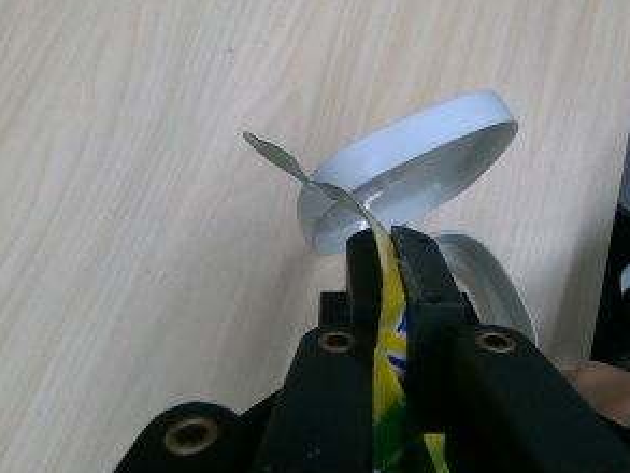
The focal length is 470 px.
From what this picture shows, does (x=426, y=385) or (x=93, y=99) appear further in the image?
(x=93, y=99)

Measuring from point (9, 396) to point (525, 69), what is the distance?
0.398 metres

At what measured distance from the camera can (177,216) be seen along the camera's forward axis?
0.993 ft

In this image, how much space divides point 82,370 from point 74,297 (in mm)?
44

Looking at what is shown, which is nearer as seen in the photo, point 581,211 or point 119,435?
point 119,435

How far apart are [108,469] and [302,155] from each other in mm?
219

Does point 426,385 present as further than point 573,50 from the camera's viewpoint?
No

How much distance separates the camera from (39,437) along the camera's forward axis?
27.3 centimetres

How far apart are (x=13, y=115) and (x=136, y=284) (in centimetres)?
14.0

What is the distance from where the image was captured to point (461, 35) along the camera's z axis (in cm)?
33.8

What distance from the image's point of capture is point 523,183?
0.315 metres

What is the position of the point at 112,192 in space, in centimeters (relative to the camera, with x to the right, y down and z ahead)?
(-12.8, -2.8, 30.5)

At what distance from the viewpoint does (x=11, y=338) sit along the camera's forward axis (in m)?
0.284

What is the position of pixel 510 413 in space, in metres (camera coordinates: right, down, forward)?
(0.024, 0.022, 0.055)

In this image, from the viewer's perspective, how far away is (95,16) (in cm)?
33.2

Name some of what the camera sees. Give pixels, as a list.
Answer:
- white bowl (418,166)

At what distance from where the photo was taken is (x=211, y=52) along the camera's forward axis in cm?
32.9

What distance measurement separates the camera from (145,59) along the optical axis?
32.6 centimetres
